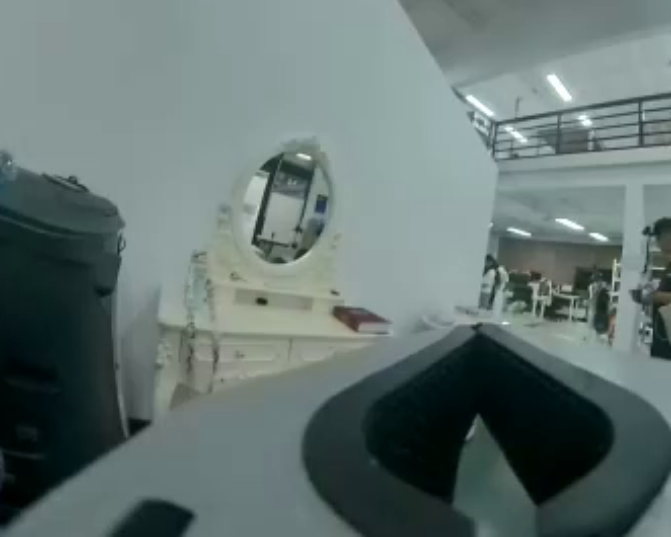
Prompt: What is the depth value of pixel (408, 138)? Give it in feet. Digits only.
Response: 6

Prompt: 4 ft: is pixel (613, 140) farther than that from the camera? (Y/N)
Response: Y

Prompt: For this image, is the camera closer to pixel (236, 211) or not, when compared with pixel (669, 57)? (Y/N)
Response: Y

